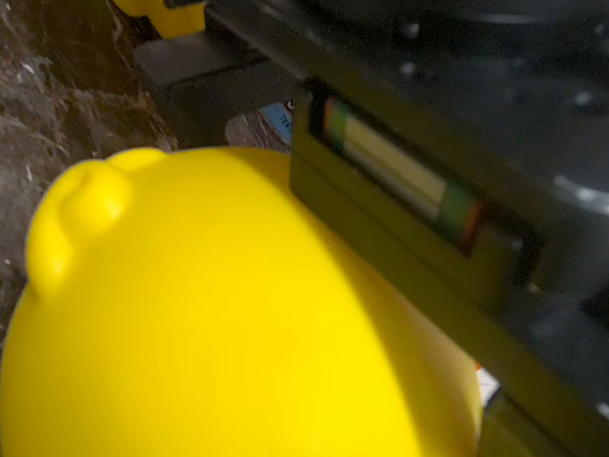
Measured from the camera, the spot at <122, 218> is 89 mm away.
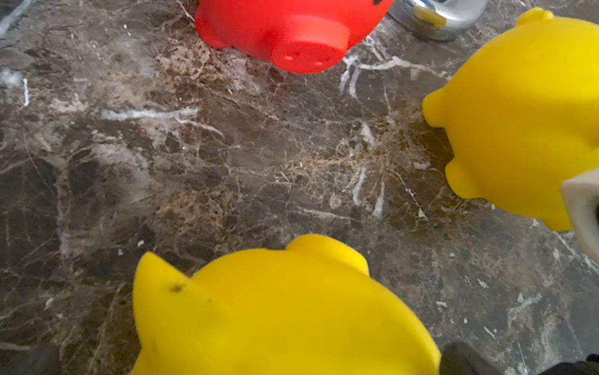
Measured from the camera, the spot at <314, 38> is 162 mm away.
